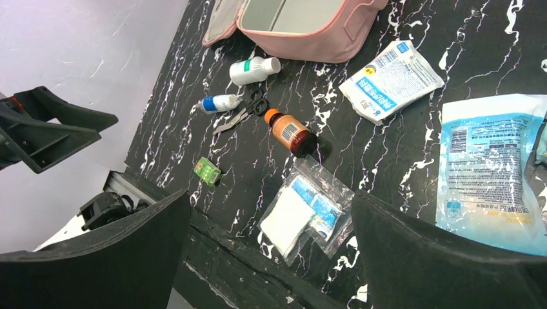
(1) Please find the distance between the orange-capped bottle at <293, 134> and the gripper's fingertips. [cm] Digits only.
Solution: 27.4
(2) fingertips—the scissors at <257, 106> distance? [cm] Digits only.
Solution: 41.1
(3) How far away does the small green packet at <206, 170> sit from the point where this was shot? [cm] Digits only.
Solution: 55.3
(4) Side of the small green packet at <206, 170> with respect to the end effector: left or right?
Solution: left
